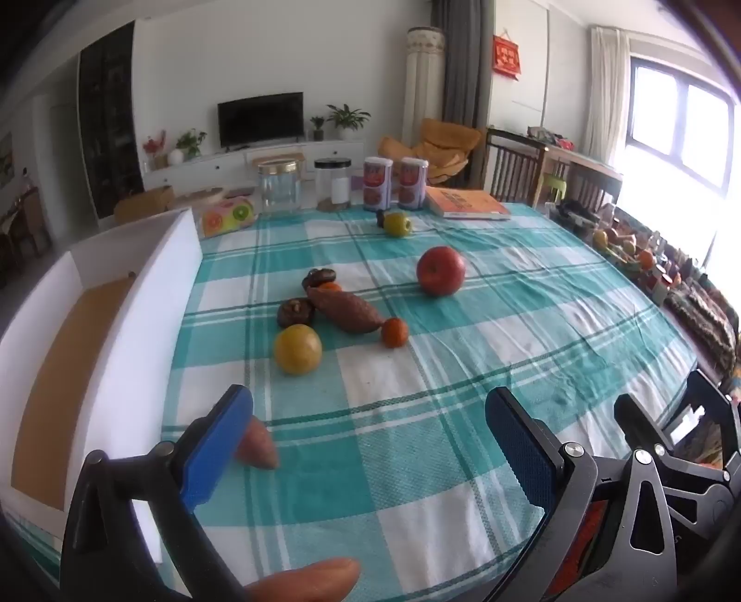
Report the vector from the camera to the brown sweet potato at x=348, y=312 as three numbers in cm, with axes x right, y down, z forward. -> (-2.0, 0.6, 31.3)
